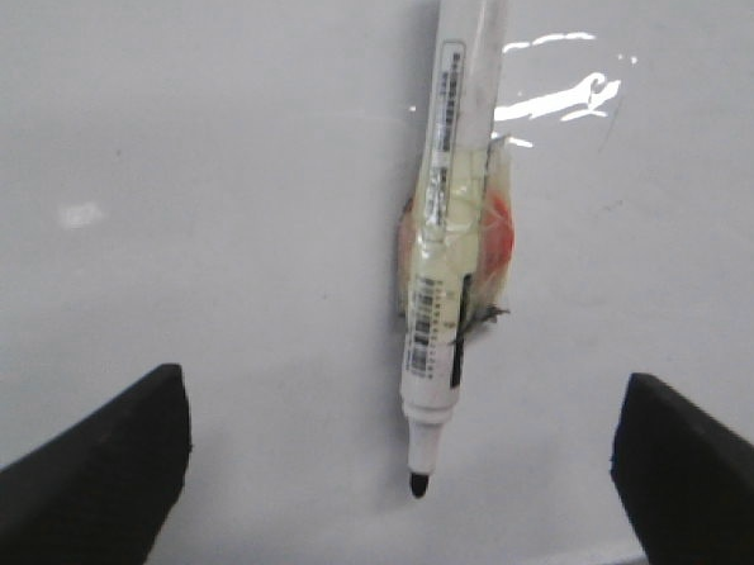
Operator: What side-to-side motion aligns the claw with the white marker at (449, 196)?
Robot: 0.4 in to the right
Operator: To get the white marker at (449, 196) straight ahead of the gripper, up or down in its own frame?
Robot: up
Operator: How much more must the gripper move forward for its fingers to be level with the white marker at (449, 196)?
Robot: ~1.5 in
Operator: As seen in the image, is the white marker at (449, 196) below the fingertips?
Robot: no
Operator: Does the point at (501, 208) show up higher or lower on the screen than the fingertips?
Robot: higher
